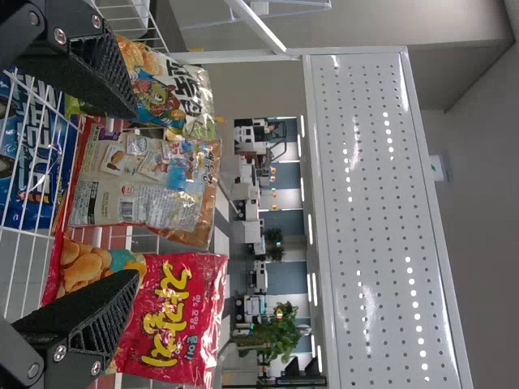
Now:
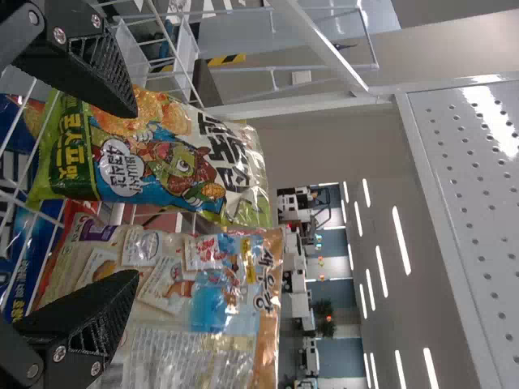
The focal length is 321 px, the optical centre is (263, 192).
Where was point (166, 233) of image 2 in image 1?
[150, 138]
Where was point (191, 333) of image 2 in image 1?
[168, 190]
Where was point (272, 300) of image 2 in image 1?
[212, 178]
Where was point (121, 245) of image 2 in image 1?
[125, 143]
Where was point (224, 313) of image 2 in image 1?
[185, 181]
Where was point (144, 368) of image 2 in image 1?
[143, 206]
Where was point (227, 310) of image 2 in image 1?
[187, 180]
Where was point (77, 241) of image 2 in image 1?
[97, 140]
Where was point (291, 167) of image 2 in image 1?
[246, 99]
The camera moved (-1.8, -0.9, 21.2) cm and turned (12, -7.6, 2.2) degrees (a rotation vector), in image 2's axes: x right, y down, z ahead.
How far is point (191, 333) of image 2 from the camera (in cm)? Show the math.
Match in image 1: (168, 190)
Lens distortion: small
Without the rotation = (168, 190) rotated by (-12, 7.6, -2.2) degrees = (213, 260)
Shift in y = 260 - 333 = -73 px
Pixels from centre = 260 - 192 = 68 px
Depth = (focal length · move down - pixels from centre · move ahead) / shift = (321 · (-0.9) - 68 · 21.2) / (-73) = (-288.9 - 1441.6) / (-73) = -1730.5 / (-73) = 23.7 cm
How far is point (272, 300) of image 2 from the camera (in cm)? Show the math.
Match in image 1: (212, 178)
Lens distortion: small
Without the rotation = (212, 178) rotated by (-12, 7.6, -2.2) degrees = (256, 247)
Shift in y = 247 - 300 = -53 px
Pixels from centre = 247 - 192 = 55 px
Depth = (focal length · move down - pixels from centre · move ahead) / shift = (321 · (-0.9) - 55 · 21.2) / (-53) = (-288.9 - 1166) / (-53) = -1454.9 / (-53) = 27.5 cm
